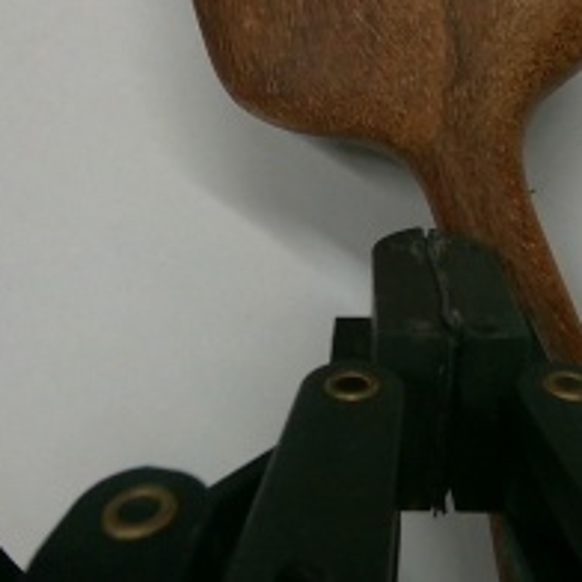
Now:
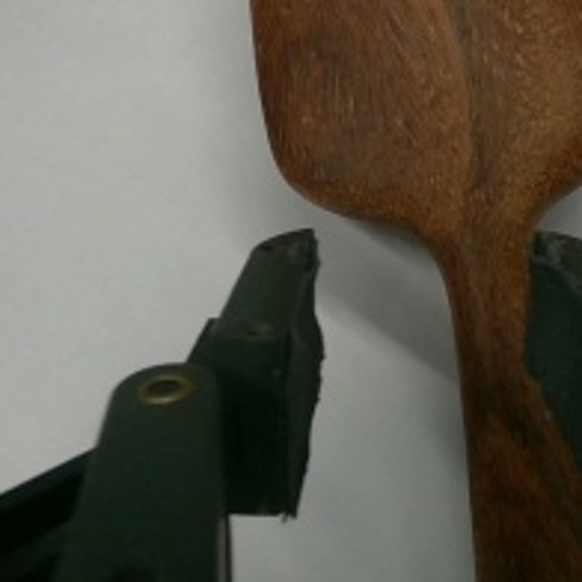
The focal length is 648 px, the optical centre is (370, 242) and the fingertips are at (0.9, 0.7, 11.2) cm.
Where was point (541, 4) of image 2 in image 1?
out of view
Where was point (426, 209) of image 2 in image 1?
[398, 115]
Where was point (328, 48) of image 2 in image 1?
out of view
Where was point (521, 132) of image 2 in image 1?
[502, 14]
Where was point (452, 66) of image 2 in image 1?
out of view
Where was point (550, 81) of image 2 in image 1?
out of view
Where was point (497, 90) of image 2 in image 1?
out of view
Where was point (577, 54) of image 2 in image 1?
out of view
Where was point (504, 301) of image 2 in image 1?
[498, 214]
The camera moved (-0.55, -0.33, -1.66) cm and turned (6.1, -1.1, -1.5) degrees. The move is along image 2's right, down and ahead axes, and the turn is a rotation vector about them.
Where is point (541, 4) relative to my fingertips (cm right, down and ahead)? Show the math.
Same point in image 1: out of view, so can't triangulate
Depth by eye ≈ 13.6 cm
Right of the camera = (x − centre x) × depth / focal length = (541 − 370) × 13.6 / 648 = 3.6 cm
Down from the camera = (y − centre y) × depth / focal length = (4 − 242) × 13.6 / 648 = -5.0 cm
From the fingertips = (right, down, depth) − fingertips = (3.6, -5.0, 13.6) − (0.9, 0.7, 11.2) = (2.7, -5.7, 2.4) cm
Would the fingertips close on that exact spot? no
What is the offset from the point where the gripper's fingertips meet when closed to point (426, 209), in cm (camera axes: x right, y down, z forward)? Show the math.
Same point in image 1: (398, 115)
Lens distortion: small
Corrected for the turn = (398, 115) rotated by (-6.1, 1.1, 1.5) degrees = (412, 186)
Parallax in y = 186 − 209 = -23 px
Pixels from centre = 186 − 242 = -56 px
Depth = (focal length × move down − pixels from centre × move ahead) / parallax = (648 × (-0.33) − (-56) × (-1.66)) / (-23) = (-213.84 − 92.96) / (-23) = -306.8 / (-23) = 13.3 cm
Right of the camera = (x − centre x) × depth / focal length = (426 − 370) × 13.3 / 648 = 1.1 cm
Down from the camera = (y − centre y) × depth / focal length = (209 − 242) × 13.3 / 648 = -0.7 cm
From the fingertips = (right, down, depth) − fingertips = (1.1, -0.7, 13.3) − (0.9, 0.7, 11.2) = (0.2, -1.4, 2.1) cm
Would the fingertips close on that exact spot? no
